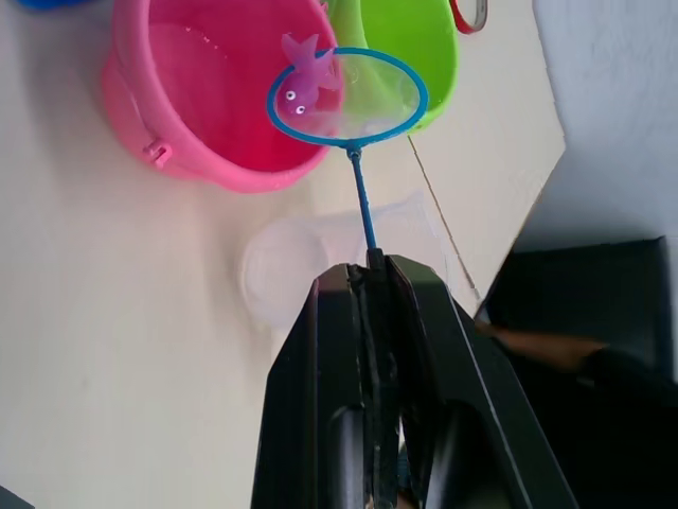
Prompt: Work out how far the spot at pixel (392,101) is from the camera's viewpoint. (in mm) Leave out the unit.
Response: 193

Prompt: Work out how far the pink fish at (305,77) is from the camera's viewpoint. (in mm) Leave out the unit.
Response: 198

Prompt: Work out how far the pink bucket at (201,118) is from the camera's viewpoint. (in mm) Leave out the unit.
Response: 247

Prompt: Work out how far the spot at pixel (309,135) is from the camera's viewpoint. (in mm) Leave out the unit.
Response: 186

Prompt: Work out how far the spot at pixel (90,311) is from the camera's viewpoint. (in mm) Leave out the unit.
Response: 222

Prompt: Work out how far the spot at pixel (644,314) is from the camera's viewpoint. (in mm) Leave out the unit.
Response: 857

